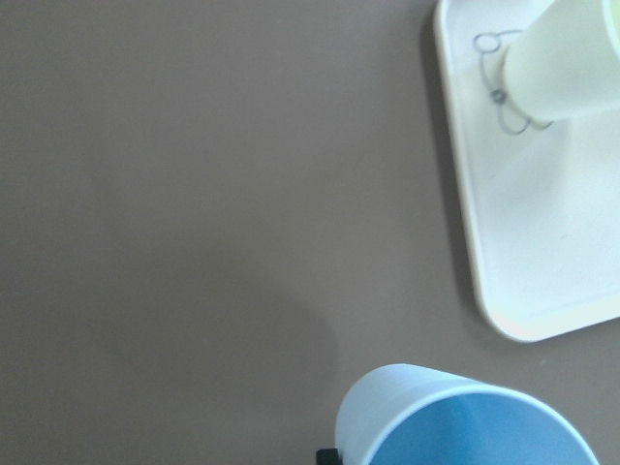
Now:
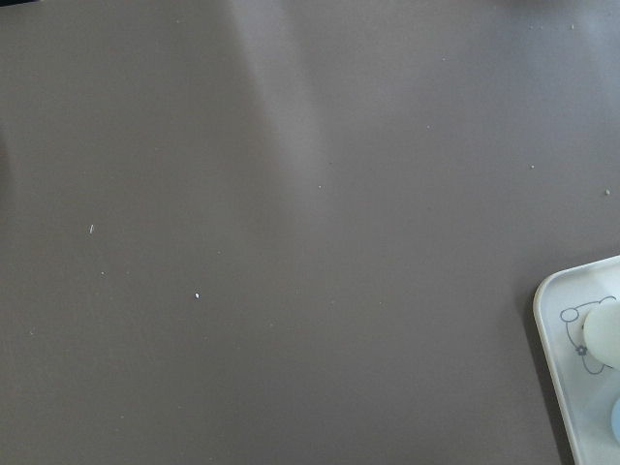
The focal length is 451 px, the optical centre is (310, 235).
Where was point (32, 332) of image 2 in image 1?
out of view
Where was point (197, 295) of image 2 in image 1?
out of view
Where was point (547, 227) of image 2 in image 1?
out of view
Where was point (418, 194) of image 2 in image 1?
out of view
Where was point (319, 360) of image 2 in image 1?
out of view
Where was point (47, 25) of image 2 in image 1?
out of view
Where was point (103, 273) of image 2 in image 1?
out of view
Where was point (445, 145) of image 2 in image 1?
out of view
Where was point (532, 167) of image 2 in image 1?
out of view
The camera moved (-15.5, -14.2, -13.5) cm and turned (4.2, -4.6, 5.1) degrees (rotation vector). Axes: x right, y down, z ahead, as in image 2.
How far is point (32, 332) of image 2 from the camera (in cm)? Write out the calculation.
In image 1: out of view, so can't triangulate
Estimated depth ≈ 34.8 cm
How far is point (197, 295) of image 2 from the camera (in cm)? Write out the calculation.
In image 1: out of view, so can't triangulate
Estimated depth ≈ 36.8 cm
